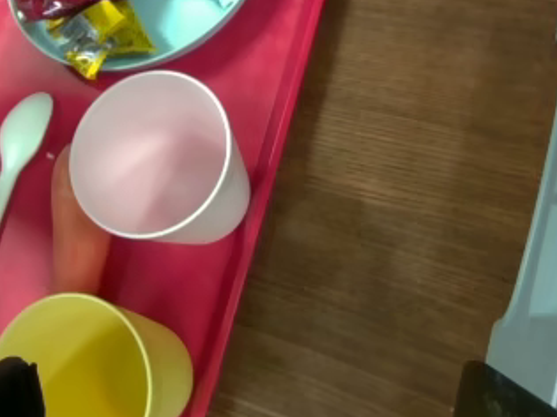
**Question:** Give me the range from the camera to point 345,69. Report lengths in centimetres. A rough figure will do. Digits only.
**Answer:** 33

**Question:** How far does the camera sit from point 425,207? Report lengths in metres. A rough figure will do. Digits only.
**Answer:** 0.30

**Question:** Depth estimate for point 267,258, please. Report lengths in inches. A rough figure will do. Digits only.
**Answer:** 12

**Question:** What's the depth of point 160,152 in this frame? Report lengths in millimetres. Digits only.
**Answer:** 312

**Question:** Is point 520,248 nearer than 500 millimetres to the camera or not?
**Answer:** yep

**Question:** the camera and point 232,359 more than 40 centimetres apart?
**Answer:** nope

